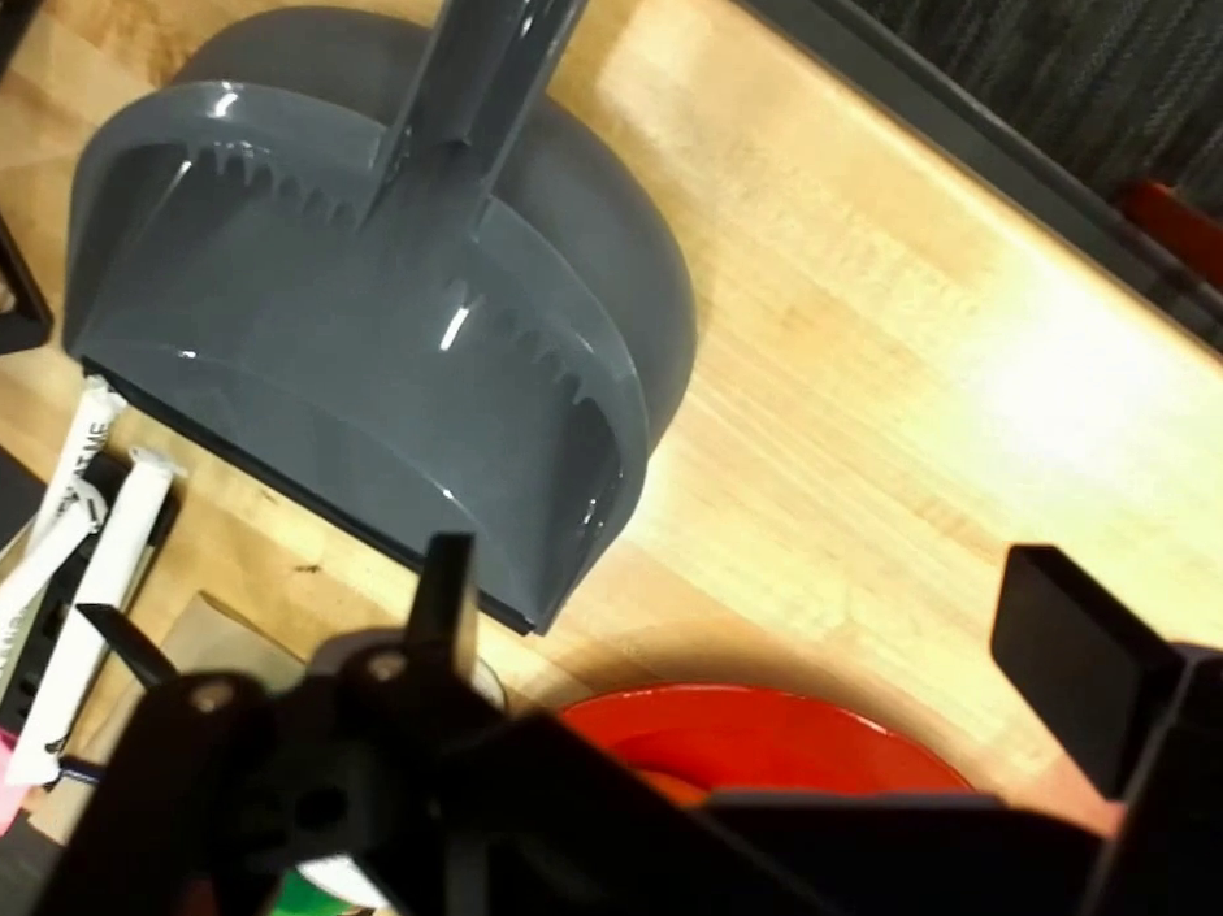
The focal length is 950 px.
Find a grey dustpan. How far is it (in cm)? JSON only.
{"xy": [356, 299], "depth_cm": 35.6}
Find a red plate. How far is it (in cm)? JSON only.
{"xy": [762, 726], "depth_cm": 40.7}
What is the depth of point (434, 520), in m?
0.40
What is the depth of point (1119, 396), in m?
0.33
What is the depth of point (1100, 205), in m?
1.22
